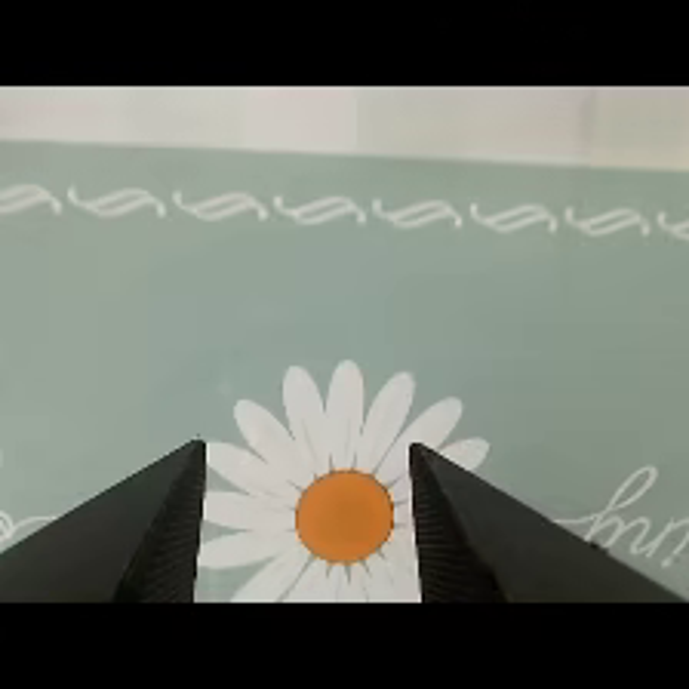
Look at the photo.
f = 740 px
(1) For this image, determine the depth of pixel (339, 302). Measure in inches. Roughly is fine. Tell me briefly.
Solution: Pixel (339, 302) is at a depth of 11 in.
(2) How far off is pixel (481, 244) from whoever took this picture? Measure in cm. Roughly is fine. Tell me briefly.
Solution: The camera sees pixel (481, 244) at a depth of 27 cm.
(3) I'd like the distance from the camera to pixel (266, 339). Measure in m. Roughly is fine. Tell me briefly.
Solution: The camera sees pixel (266, 339) at a depth of 0.27 m.
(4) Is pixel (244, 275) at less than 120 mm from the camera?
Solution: no
